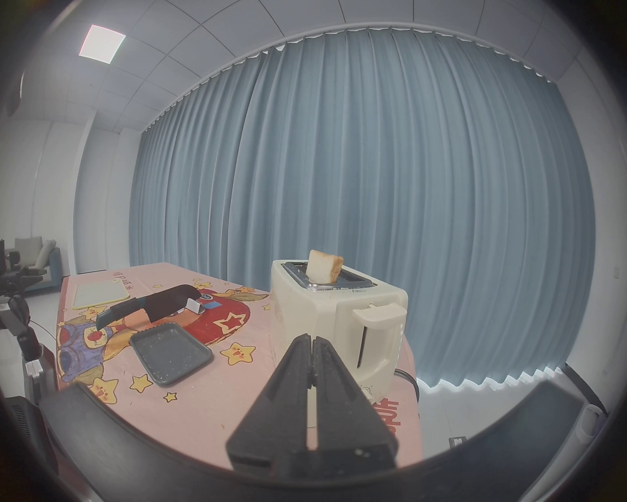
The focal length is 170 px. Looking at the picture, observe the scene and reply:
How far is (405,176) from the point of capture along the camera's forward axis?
0.848m

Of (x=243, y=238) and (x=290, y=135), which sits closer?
(x=290, y=135)

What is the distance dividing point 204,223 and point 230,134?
2.673 feet

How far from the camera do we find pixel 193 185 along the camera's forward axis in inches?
54.35

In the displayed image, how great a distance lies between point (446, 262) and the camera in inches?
31.05

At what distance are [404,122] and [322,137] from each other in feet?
1.707

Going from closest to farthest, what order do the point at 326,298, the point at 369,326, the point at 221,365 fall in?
the point at 369,326, the point at 326,298, the point at 221,365

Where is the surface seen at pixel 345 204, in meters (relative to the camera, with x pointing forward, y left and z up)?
(0.946, -0.188, 0.263)

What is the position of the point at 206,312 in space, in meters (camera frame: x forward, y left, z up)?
(0.375, 0.274, -0.158)

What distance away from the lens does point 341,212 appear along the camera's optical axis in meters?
0.946

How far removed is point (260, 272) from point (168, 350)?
3.227 ft

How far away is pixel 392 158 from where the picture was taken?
0.862 meters

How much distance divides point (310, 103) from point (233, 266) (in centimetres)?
132.5

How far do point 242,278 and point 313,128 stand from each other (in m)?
1.176

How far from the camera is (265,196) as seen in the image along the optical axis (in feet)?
3.720

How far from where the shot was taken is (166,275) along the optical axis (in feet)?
1.959

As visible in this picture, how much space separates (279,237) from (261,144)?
2.269 feet

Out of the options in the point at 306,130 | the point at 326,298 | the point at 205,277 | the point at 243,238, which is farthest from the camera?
the point at 243,238

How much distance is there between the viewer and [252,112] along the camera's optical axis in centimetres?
109.4

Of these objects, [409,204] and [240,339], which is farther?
[409,204]

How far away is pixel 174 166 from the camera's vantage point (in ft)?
4.954

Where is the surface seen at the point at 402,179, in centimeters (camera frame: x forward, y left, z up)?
(85.7, -51.1, 40.3)

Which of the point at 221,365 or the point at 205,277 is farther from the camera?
the point at 205,277
